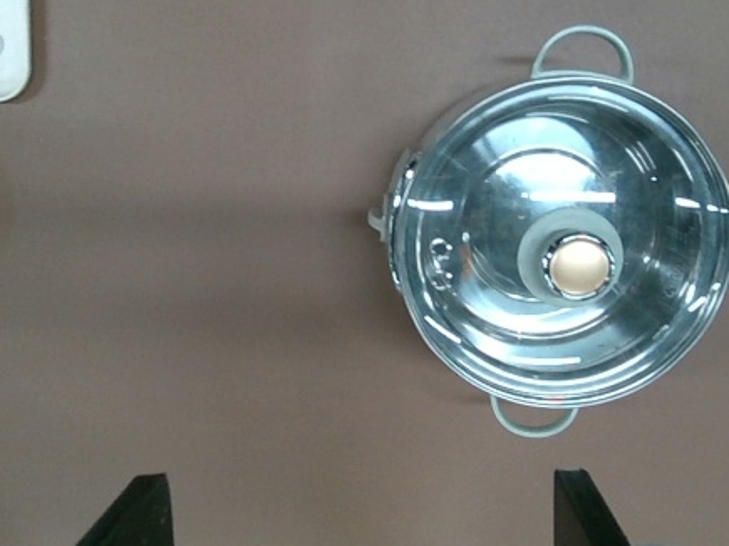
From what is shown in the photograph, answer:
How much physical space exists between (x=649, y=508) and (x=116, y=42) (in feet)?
2.206

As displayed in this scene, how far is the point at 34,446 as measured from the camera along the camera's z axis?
68.3 centimetres

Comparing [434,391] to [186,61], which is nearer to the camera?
[186,61]

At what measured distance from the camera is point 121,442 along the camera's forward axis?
0.673m

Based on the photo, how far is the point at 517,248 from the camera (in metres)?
0.497

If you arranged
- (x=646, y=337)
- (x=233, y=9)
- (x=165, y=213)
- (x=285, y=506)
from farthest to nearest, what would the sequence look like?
(x=285, y=506) → (x=165, y=213) → (x=233, y=9) → (x=646, y=337)

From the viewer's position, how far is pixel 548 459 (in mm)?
635

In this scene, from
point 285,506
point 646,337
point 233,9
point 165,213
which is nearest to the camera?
point 646,337

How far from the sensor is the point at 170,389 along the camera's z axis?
0.655m

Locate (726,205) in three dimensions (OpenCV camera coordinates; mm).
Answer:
(256, -48, 440)

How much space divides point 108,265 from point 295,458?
26.1 cm

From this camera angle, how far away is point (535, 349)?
20.64 inches

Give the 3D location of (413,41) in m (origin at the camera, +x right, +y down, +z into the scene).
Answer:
(0.043, -0.203, 0.558)

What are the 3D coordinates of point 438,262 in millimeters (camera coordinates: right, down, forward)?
(55, -8, 479)

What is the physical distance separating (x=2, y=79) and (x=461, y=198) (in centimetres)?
43.0

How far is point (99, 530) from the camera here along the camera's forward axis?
129mm

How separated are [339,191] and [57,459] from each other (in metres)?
0.401

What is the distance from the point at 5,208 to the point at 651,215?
22.87 inches

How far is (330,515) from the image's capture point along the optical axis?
2.196ft

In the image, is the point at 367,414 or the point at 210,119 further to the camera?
the point at 367,414

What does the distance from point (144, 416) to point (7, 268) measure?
19.4cm

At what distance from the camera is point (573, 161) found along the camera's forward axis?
52.2cm
